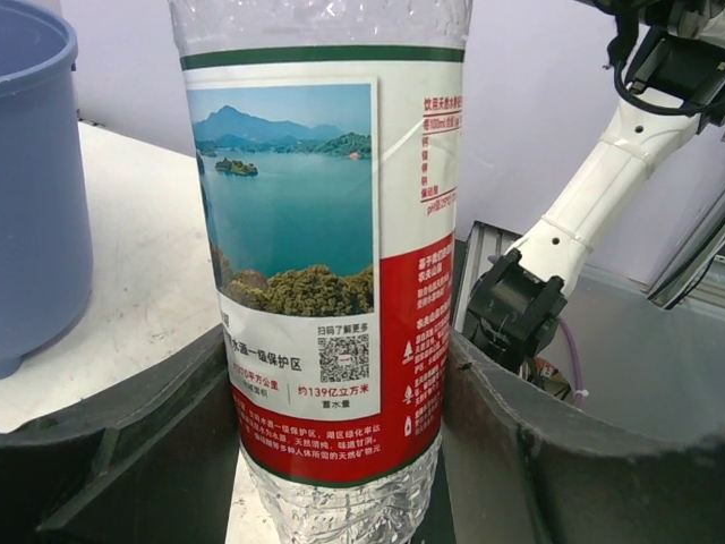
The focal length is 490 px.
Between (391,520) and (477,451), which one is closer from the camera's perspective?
(477,451)

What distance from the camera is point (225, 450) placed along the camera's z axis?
11.6cm

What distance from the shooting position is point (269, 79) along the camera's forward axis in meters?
0.074

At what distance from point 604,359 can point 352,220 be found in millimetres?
630

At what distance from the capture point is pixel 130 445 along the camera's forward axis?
6.9cm

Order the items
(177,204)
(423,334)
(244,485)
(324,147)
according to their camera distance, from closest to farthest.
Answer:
(324,147)
(423,334)
(244,485)
(177,204)

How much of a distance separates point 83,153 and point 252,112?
814 millimetres

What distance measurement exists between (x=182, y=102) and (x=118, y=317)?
445mm

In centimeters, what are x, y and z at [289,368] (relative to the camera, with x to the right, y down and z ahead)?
(-1.4, 1.9, 9.5)

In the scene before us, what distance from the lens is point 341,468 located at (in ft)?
0.342

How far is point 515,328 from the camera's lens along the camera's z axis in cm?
45.7

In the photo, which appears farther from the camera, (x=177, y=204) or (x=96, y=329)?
(x=177, y=204)

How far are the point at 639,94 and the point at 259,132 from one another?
45.4 centimetres

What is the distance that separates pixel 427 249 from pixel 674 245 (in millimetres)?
770

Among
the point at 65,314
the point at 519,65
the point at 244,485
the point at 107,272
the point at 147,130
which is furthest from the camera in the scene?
the point at 147,130

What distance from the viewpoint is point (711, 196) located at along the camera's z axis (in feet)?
2.187

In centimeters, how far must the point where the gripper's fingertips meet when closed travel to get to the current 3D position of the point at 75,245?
38.5

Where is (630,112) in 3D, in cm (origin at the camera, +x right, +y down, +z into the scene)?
(23.9, -14.2, 43.8)

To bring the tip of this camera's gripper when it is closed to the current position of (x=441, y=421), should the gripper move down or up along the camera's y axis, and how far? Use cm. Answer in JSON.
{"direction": "down", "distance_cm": 1.9}

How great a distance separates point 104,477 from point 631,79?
49.9cm

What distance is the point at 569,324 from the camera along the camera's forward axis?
66.1 cm

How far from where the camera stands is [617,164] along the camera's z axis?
438mm

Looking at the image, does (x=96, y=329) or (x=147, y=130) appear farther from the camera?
(x=147, y=130)

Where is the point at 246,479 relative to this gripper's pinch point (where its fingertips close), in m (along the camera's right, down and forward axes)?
(-0.093, 0.160, 0.267)

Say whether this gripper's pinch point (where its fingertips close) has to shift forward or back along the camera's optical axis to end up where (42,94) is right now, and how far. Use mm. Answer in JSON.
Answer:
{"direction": "forward", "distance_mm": 186}

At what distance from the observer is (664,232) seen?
0.726 meters

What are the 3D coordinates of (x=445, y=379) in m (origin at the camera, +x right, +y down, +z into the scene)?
(0.020, 0.025, 0.117)
